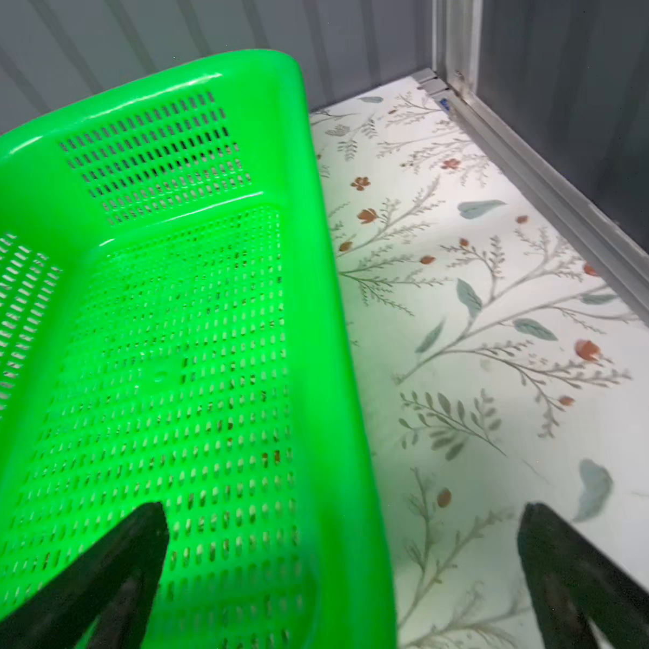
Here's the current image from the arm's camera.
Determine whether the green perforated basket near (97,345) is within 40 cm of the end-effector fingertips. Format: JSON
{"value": true}
